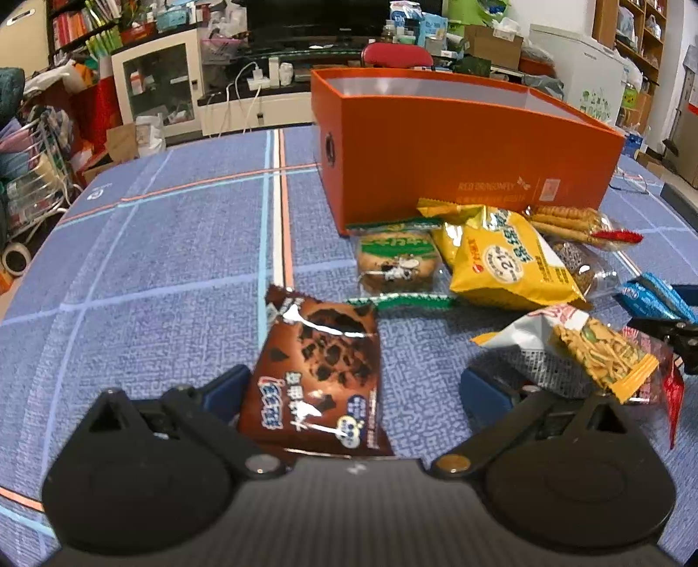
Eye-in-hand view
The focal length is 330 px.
Work out whether point [257, 287] or point [527, 265] is the more distant one.
Point [257, 287] is further.

Checking: how far is point [555, 160] from my camera right now?
Approximately 22.0 cm.

how far away is point [527, 265] from point [257, 287]
It comes to 16.4 cm.

From the camera's point of view, is point [233, 306] more than 43 cm away?
no

Is point [578, 199] nearer the camera than point [179, 78], or is it the reverse?
Point [578, 199], it seems.

Checking: how far is point [278, 261] from my camera right now?
About 21.6 cm from the camera.

